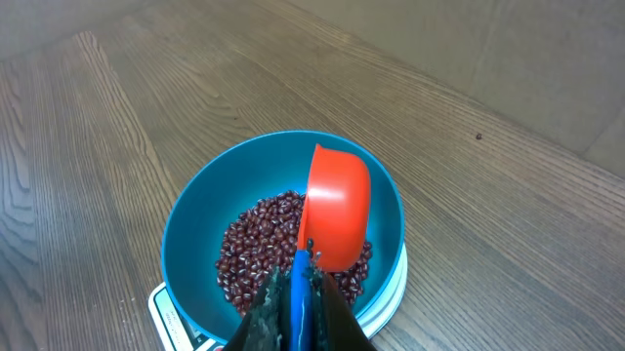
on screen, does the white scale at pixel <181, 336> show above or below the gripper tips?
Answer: below
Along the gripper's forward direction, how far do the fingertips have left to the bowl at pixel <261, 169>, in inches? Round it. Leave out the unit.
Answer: 8
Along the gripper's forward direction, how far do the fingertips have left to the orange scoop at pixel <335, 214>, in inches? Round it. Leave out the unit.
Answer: 2
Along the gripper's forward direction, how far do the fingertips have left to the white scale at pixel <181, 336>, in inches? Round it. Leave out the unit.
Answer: 4
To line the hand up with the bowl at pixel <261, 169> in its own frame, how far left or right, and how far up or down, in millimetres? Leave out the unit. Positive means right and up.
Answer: (-46, -45)
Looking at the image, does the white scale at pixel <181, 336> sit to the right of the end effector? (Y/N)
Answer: N
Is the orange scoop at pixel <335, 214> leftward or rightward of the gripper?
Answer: right
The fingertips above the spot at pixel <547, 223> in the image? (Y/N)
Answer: N
